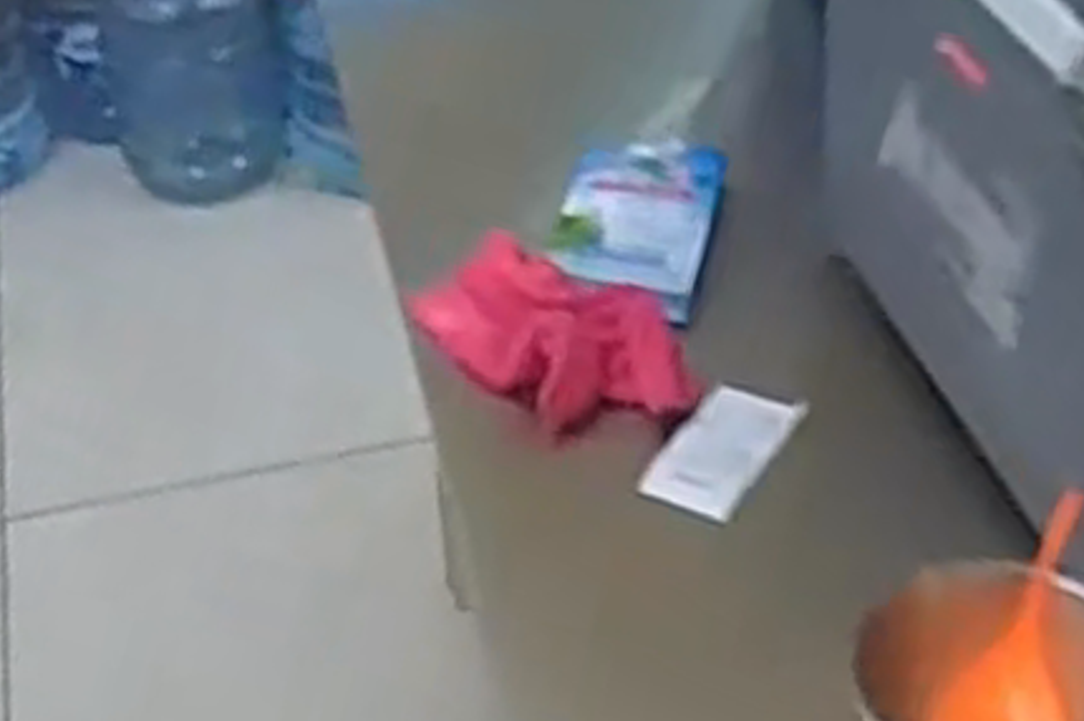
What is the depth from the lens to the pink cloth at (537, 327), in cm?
129.0
